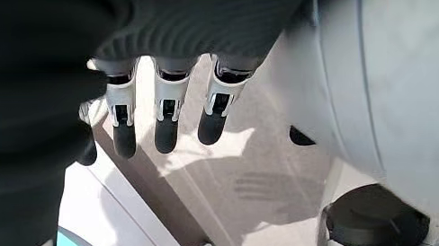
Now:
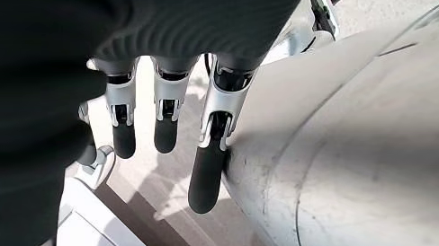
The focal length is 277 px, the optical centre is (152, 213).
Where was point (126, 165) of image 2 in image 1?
hidden
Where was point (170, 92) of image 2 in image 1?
on the gripper
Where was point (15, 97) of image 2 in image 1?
on the gripper
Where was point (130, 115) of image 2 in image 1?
on the gripper
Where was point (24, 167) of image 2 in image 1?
on the gripper
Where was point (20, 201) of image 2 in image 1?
on the gripper
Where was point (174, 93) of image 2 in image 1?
on the gripper
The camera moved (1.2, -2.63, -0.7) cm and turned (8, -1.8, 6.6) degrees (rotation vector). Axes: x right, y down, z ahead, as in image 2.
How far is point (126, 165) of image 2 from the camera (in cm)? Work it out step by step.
Same point in image 1: hidden, so can't triangulate
Estimated depth: about 80.4 cm
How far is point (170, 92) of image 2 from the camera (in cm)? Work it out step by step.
Same point in image 1: it moves with the camera, so can't triangulate
Estimated depth: about 13.1 cm
